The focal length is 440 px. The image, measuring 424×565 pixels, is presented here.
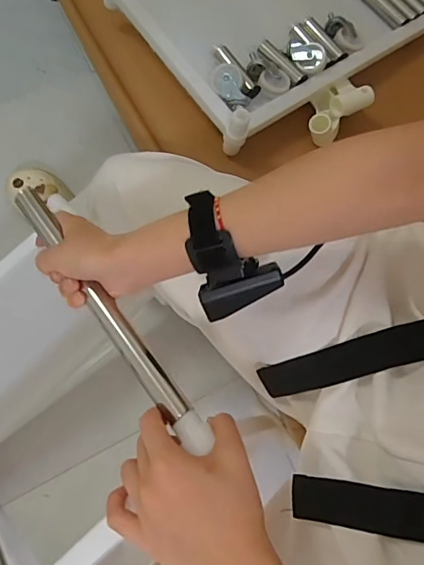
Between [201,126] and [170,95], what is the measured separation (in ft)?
0.207

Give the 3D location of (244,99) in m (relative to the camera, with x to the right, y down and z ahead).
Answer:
(0.039, -0.222, 0.500)

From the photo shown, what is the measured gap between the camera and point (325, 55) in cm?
53.1

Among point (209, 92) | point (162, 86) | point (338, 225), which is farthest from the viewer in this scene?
point (162, 86)

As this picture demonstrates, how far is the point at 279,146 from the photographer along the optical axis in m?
0.552

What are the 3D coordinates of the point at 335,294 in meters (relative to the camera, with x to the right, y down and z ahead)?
(0.111, 0.007, 0.400)

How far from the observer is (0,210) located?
908 mm

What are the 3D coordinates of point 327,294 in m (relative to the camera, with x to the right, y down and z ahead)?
(0.104, 0.007, 0.401)

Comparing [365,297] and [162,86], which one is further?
[162,86]

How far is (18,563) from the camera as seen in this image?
30.24 inches

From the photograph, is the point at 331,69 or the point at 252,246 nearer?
the point at 252,246

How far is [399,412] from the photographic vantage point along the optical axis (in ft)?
1.223

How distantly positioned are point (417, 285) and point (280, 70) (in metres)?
0.314

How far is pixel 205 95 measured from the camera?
19.76 inches

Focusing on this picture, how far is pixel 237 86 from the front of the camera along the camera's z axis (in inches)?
19.44

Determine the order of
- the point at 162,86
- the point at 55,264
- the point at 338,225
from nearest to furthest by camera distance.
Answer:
the point at 338,225 → the point at 55,264 → the point at 162,86

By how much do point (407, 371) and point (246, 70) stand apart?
0.392 meters

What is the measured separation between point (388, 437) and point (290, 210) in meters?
0.200

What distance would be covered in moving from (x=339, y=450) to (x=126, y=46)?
0.570m

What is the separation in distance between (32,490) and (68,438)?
0.091 meters

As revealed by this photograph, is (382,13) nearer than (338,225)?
No

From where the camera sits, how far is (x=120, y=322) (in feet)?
1.219

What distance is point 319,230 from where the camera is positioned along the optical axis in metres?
0.301
